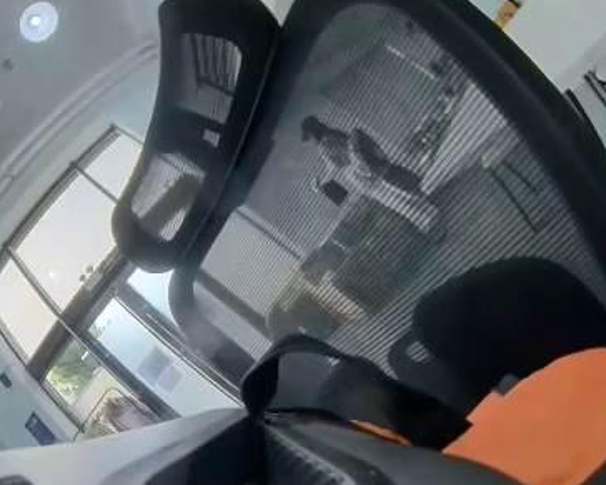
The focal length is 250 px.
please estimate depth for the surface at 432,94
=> Looks like 0.178 m.
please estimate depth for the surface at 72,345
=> Looks like 2.115 m.
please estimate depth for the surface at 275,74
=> Looks like 0.226 m.
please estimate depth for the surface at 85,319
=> Looks like 2.259 m.
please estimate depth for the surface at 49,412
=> Looks like 1.552 m.
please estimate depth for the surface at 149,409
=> Looks like 2.026 m.
